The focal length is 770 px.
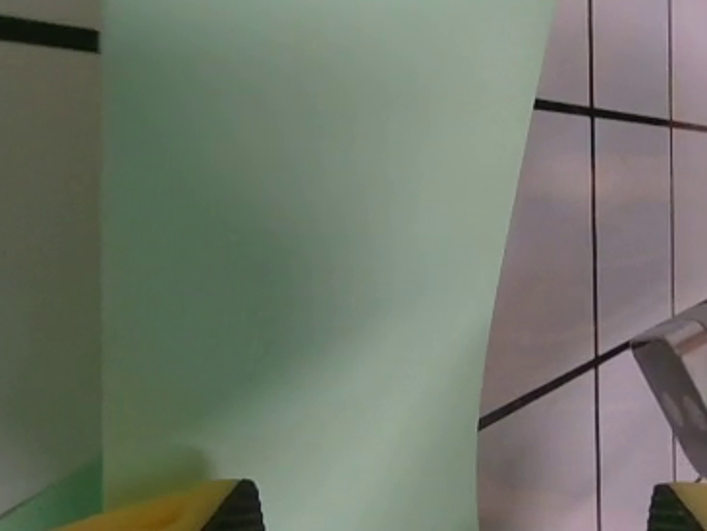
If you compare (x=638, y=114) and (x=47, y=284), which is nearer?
(x=47, y=284)

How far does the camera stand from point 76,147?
0.434 ft

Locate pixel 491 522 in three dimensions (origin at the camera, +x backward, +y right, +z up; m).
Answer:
(-0.242, 0.044, -0.082)

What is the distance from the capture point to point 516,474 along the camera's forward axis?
25.3 centimetres

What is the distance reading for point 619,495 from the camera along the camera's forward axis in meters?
0.326

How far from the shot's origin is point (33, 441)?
0.129m

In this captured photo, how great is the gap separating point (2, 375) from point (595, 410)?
0.780 ft

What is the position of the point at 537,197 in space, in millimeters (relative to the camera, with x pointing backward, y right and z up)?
(-258, 64, 23)

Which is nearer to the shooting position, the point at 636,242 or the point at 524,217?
the point at 524,217

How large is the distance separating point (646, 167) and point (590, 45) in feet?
0.258

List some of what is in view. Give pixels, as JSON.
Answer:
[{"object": "paper", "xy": [315, 255]}]

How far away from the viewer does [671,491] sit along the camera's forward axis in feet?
0.272

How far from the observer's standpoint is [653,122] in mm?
347

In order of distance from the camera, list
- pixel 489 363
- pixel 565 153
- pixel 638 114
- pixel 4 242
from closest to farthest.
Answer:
pixel 4 242
pixel 489 363
pixel 565 153
pixel 638 114

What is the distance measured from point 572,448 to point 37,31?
0.236m

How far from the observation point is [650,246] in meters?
0.347

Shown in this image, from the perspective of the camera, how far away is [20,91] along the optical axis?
125 millimetres

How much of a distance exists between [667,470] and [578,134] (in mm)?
195
